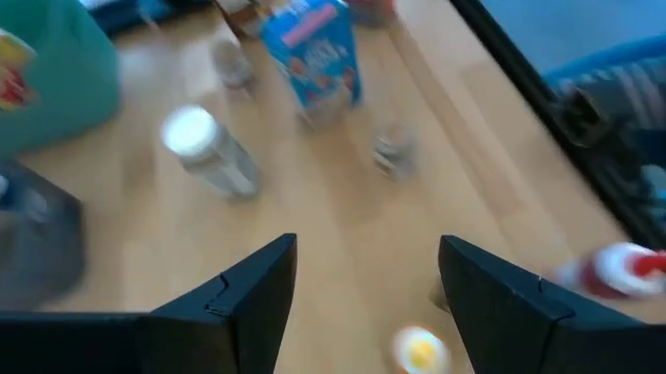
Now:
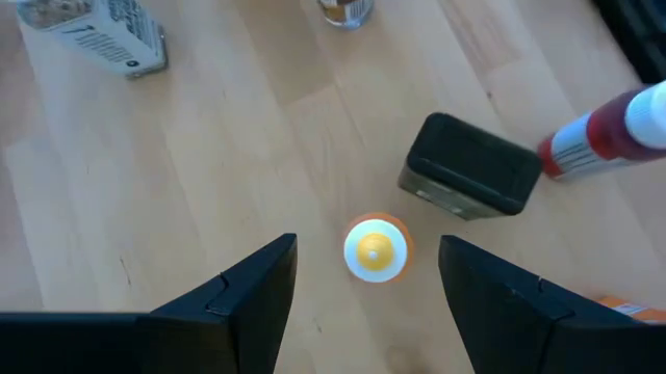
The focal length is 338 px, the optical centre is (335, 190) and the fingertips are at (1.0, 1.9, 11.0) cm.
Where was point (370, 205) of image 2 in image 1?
[410, 317]
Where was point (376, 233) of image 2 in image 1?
[422, 340]
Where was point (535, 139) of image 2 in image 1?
[541, 269]
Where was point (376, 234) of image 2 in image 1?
[422, 342]
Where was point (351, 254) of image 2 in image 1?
[404, 356]
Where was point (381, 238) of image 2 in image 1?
[426, 344]
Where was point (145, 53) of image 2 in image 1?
[245, 184]
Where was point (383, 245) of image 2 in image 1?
[428, 349]
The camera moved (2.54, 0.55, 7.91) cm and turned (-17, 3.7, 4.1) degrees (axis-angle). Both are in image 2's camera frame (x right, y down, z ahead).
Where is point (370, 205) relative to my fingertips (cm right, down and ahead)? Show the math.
Match in image 1: (410, 317)
Lens distortion: small
With the camera's turn undone = (410, 317) rotated by (17, -3.7, -4.1) degrees = (388, 206)
Parallax in x = 388 - 370 = 18 px
Pixels from centre = 388 - 335 = 53 px
Depth = (focal length * move right - pixels from centre * move ahead) / parallax = (338 * 2.54 - 53 * 7.91) / 18 = (858.52 - 419.23) / 18 = 439.29 / 18 = 24.4 cm
Right of the camera = (x - centre x) * depth / focal length = (370 - 335) * 24.4 / 338 = 2.5 cm
Down from the camera = (y - centre y) * depth / focal length = (205 - 190) * 24.4 / 338 = 1.1 cm
From the fingertips = (right, down, depth) - fingertips = (2.5, 1.1, 24.4) - (1.0, 1.9, 11.0) = (1.5, -0.8, 13.4) cm
Would the fingertips close on that exact spot? no
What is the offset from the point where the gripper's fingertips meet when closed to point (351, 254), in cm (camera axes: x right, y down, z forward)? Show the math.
Match in image 1: (404, 356)
Lens distortion: small
With the camera's turn undone = (404, 356) rotated by (17, -3.7, -4.1) degrees = (383, 239)
Parallax in x = 383 - 351 = 32 px
Pixels from centre = 383 - 335 = 48 px
Depth = (focal length * move right - pixels from centre * move ahead) / parallax = (338 * 2.54 - 48 * 7.91) / 32 = (858.52 - 379.68) / 32 = 478.84 / 32 = 15.0 cm
Right of the camera = (x - centre x) * depth / focal length = (351 - 335) * 15.0 / 338 = 0.7 cm
Down from the camera = (y - centre y) * depth / focal length = (254 - 190) * 15.0 / 338 = 2.8 cm
From the fingertips = (right, down, depth) - fingertips = (0.7, 2.8, 15.0) - (1.0, 1.9, 11.0) = (-0.3, 0.9, 4.0) cm
Would the fingertips close on that exact spot? no
